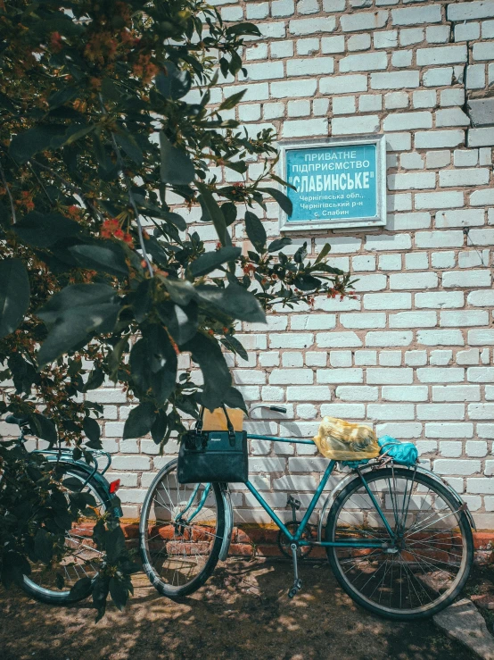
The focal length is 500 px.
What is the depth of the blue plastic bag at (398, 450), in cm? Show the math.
Opposite edges: (377, 443), (418, 455)
True size ≈ 20.2 cm
Size in pixels = √((418 - 377)² + (455 - 443)²) = 43 px
Distance = focal length · true size / size in pixels = 500 · 20.2 / 43 = 234.9 cm
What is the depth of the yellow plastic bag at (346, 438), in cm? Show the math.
Opposite edges: (314, 436), (380, 450)
True size ≈ 31.8 cm
Size in pixels = √((380 - 314)² + (450 - 436)²) = 67 px
Distance = focal length · true size / size in pixels = 500 · 31.8 / 67 = 237.3 cm
